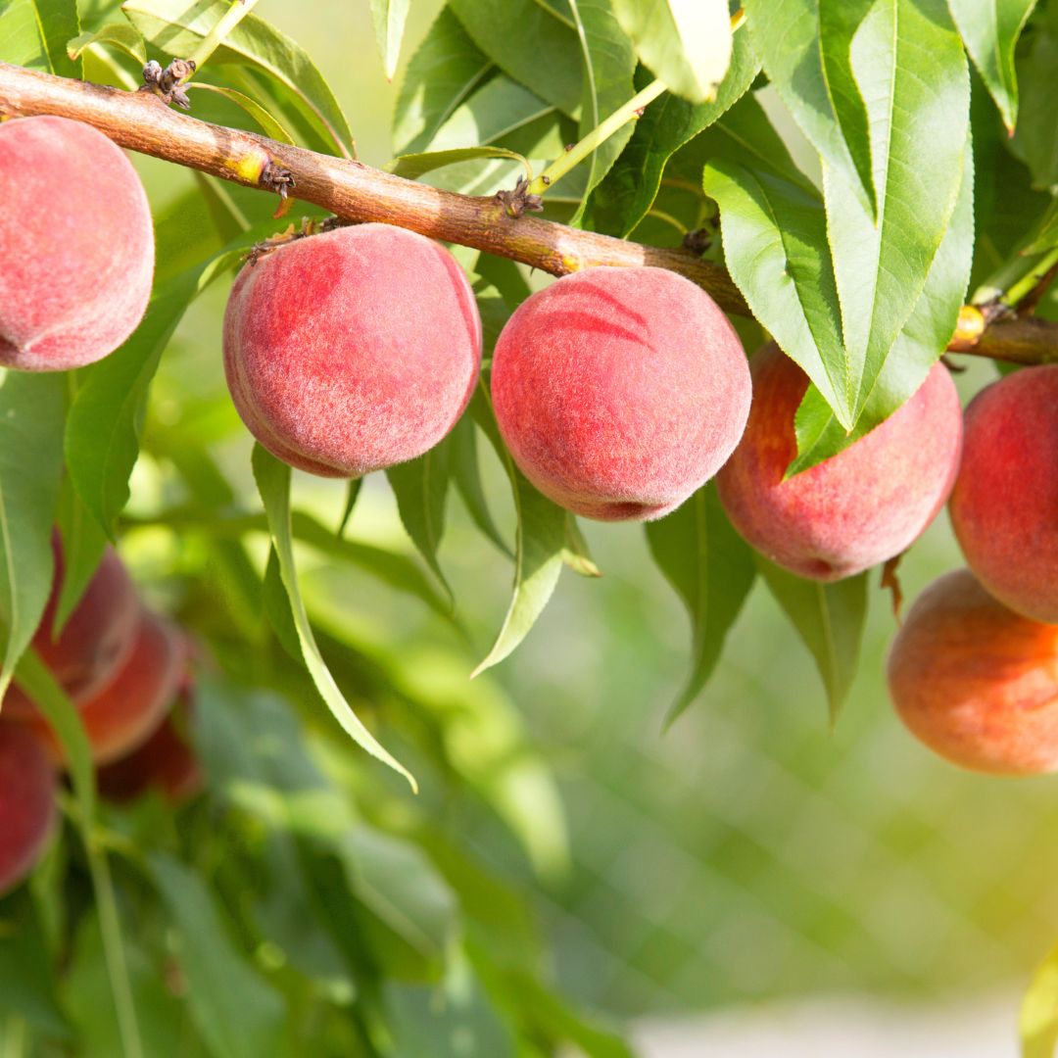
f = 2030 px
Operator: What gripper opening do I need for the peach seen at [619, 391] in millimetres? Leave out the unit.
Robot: 66
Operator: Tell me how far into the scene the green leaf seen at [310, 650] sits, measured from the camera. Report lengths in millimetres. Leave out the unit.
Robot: 554
